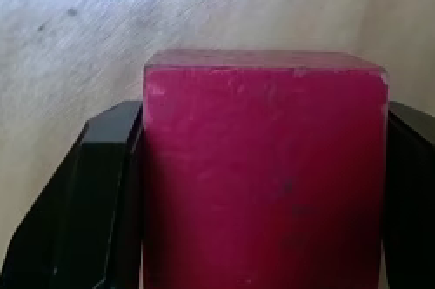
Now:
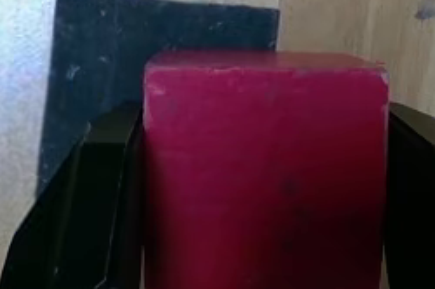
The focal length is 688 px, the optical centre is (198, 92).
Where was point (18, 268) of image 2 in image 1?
on the gripper
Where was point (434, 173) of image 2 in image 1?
on the gripper
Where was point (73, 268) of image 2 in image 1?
on the gripper
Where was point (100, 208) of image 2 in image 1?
on the gripper
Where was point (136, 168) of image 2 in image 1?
on the gripper
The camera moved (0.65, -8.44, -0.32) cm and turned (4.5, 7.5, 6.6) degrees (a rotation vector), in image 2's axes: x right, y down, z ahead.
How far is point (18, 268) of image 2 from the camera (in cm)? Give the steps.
Match in image 1: it moves with the camera, so can't triangulate
Depth ≈ 8.4 cm
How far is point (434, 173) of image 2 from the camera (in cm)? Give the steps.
Match in image 1: it moves with the camera, so can't triangulate
Depth ≈ 10.0 cm
